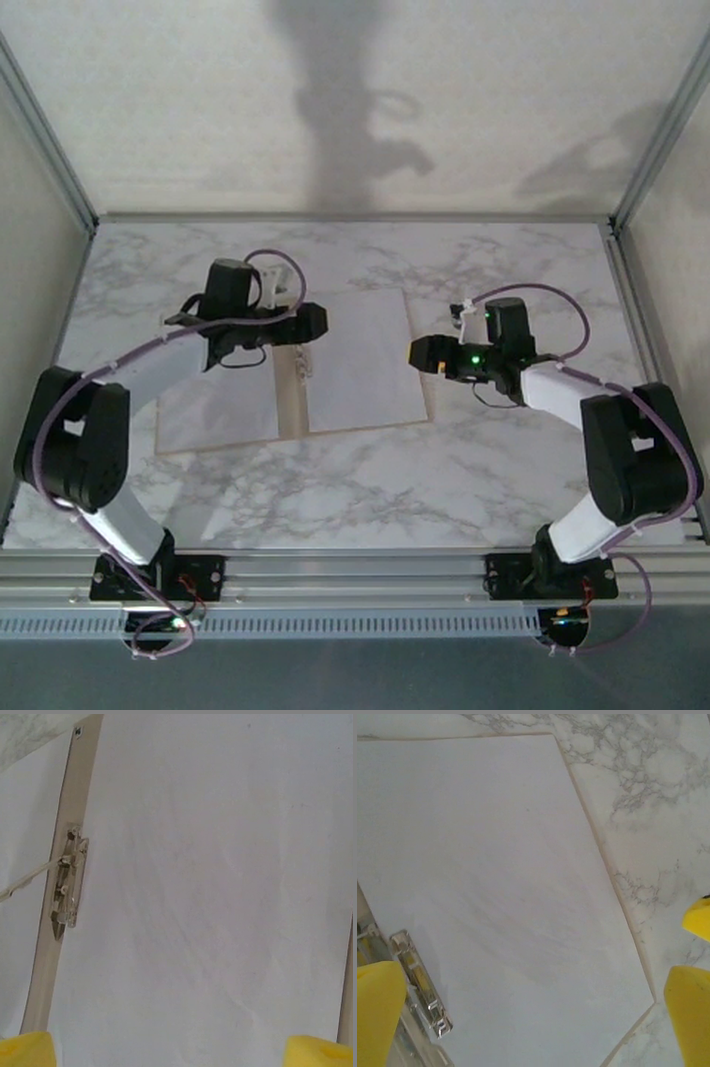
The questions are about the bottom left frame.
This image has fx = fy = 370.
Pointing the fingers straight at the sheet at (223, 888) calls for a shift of 2.7 cm to the right and 0.3 cm up.
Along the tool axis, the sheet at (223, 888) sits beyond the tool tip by 10.8 cm.
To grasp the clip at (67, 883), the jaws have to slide left.
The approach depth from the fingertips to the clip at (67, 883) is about 20.6 cm.
